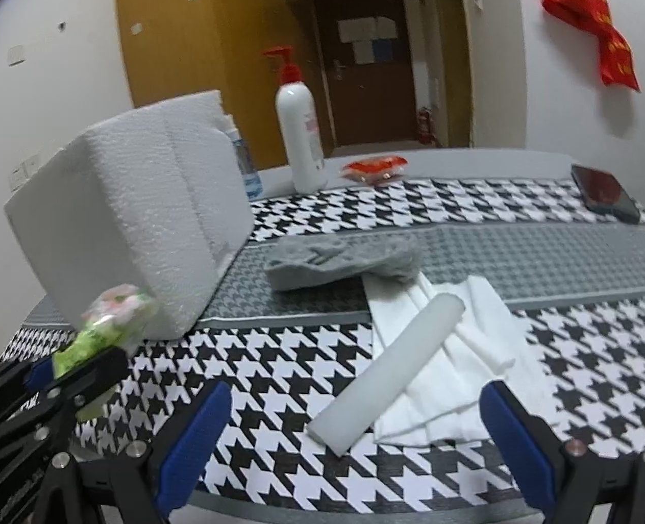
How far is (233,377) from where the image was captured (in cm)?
17.7

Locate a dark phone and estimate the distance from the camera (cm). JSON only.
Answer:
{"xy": [604, 193], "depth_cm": 26.4}

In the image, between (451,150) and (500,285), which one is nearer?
(500,285)

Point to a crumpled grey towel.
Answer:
[343,262]

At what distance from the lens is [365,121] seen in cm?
355.1

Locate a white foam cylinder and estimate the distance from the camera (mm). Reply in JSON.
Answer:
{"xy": [390, 369], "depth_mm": 147}

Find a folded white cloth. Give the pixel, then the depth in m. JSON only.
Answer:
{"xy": [476, 354], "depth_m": 0.144}

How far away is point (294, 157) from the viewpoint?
0.377 meters

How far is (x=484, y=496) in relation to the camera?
89mm

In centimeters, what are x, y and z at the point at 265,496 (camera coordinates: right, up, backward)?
(-3.0, -10.5, -11.2)

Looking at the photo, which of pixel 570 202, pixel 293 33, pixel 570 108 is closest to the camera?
pixel 570 202

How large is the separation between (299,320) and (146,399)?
12.2 cm

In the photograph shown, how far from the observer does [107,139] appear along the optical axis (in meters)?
0.141

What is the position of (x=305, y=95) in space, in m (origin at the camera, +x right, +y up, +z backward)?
(-0.025, 0.207, -0.349)

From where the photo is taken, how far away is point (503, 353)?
13.3 centimetres

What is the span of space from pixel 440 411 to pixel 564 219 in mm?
261

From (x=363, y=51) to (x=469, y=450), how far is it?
3.926 m

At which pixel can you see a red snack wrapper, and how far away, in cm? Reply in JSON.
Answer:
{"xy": [374, 167], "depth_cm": 38.7}

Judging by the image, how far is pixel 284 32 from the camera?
196.3 cm

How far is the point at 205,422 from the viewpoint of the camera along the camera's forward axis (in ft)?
0.284

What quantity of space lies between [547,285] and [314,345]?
170 millimetres

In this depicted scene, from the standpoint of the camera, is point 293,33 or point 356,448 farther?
point 293,33
